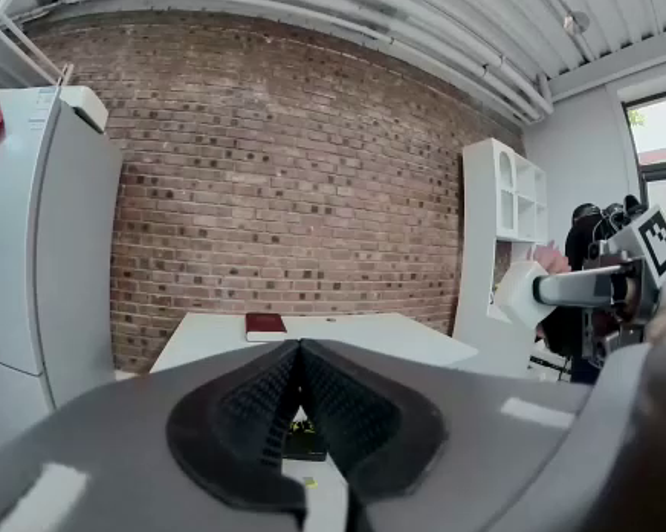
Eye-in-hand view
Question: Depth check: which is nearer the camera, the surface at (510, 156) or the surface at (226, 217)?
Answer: surface at (226, 217)

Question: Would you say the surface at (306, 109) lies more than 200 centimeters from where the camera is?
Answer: no

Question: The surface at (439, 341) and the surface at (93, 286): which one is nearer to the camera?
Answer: surface at (93, 286)

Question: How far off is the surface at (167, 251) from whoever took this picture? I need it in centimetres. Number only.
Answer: 94.6

